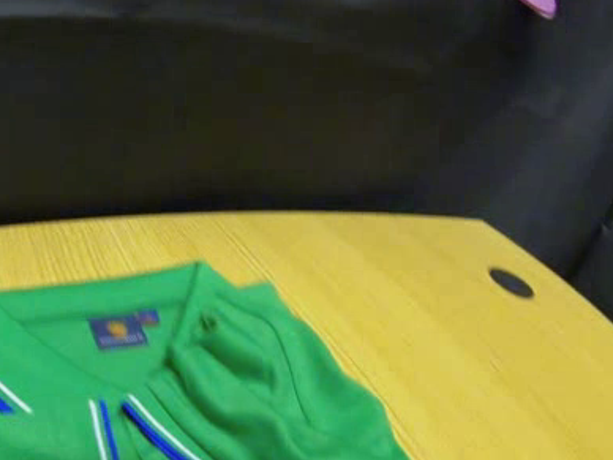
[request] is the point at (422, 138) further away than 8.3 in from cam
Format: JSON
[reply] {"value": true}
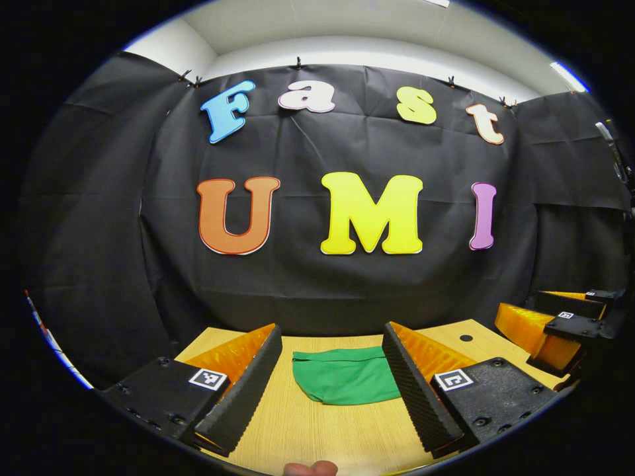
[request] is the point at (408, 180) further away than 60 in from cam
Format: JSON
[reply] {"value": false}
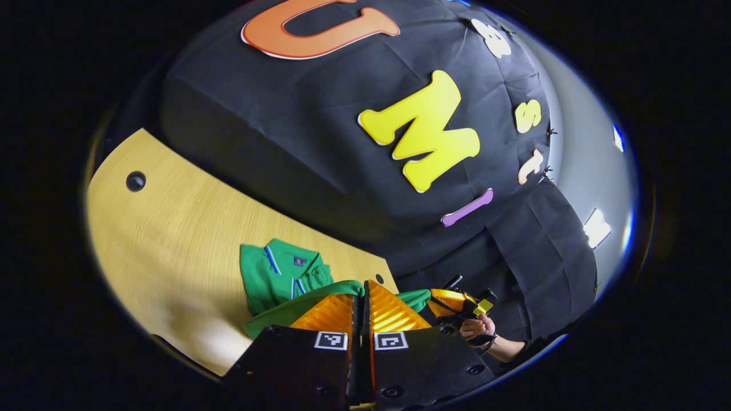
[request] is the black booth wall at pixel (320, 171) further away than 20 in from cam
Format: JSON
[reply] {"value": false}
